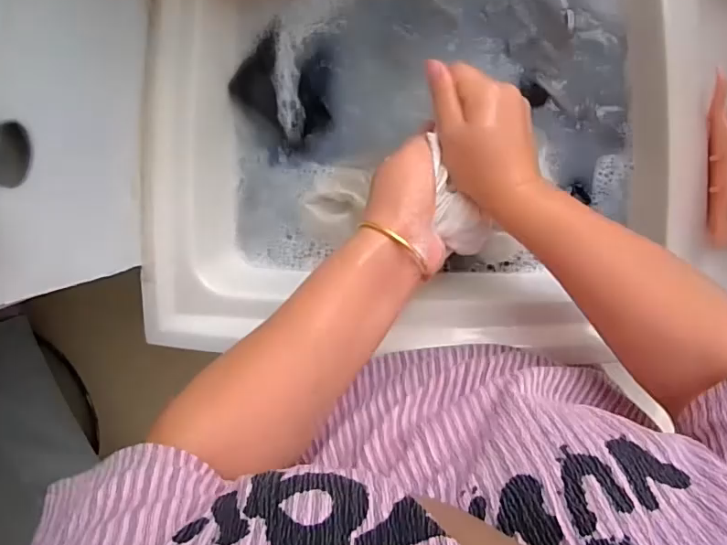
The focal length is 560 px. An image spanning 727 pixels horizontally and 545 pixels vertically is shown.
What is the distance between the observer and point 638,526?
217 mm

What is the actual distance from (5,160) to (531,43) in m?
0.496

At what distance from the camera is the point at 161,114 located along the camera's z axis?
0.506 meters

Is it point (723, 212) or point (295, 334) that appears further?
point (723, 212)

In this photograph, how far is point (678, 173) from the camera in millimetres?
464

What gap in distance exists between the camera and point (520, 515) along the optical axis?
25.2 cm

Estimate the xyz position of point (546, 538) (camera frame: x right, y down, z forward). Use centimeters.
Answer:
(8.3, 12.8, 23.3)

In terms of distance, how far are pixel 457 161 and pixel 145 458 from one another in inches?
12.13

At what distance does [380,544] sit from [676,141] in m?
0.434

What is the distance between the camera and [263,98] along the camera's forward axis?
1.884ft

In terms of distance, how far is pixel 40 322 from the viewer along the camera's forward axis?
1567 millimetres

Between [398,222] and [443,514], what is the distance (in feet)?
0.674

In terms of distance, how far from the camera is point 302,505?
0.853 ft

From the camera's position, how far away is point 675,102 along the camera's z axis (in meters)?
0.453

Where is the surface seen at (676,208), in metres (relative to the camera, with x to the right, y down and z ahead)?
(0.296, -0.050, 0.471)

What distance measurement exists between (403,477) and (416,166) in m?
0.223

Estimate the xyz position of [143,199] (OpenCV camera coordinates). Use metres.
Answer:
(-0.217, -0.066, 0.521)

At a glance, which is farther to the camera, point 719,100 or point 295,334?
point 719,100

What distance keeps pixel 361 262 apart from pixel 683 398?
0.243 m

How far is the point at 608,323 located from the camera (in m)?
0.366
